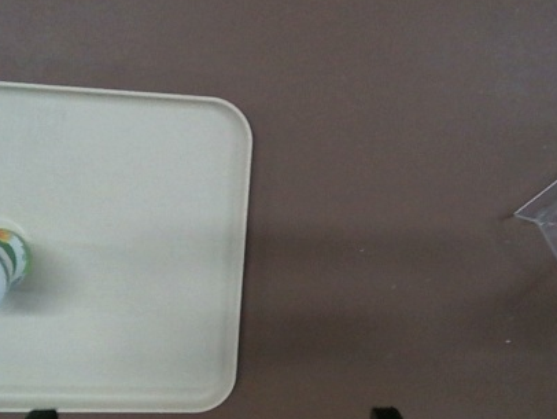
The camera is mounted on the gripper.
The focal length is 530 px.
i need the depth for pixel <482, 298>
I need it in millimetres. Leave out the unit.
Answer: 495
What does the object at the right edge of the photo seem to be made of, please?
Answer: It seems to be made of clear, transparent plastic.
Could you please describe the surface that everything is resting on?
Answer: It is a plain, dark brown surface with a few tiny light specks on it.
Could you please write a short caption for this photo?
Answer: A pale tray on a brown surface holds a partly visible white, green and orange item, with a clear object at the right edge.
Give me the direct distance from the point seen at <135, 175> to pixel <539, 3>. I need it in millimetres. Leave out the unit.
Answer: 367
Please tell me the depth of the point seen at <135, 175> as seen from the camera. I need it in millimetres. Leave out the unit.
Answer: 421
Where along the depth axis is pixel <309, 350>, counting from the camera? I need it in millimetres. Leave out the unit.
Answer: 474
